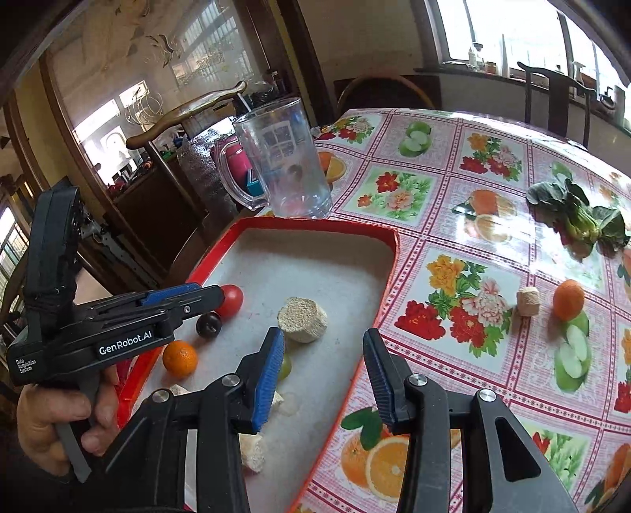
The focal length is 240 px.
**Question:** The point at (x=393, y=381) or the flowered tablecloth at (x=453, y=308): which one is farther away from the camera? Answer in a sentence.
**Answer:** The flowered tablecloth at (x=453, y=308) is more distant.

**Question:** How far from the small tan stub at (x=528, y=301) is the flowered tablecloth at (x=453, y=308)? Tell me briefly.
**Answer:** Just about 0.068 m.

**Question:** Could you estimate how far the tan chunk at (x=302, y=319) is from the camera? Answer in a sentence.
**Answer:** The camera is 0.181 m from the tan chunk at (x=302, y=319).

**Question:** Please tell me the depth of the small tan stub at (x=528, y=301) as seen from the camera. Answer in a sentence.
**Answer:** The depth is 0.141 m.

